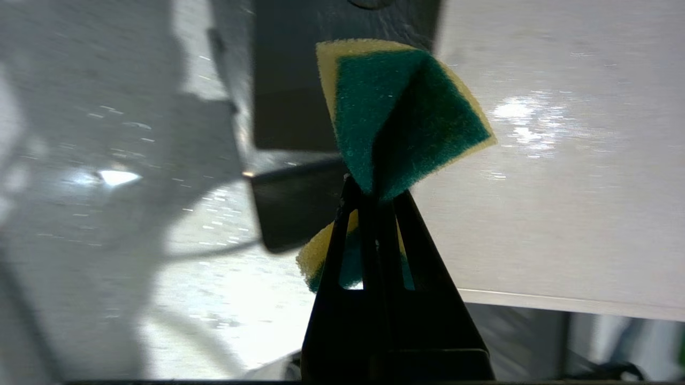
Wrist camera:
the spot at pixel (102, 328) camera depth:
24.8 cm.
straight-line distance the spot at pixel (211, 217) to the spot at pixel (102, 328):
10.7 cm.
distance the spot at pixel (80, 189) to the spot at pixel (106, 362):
12.9 cm.
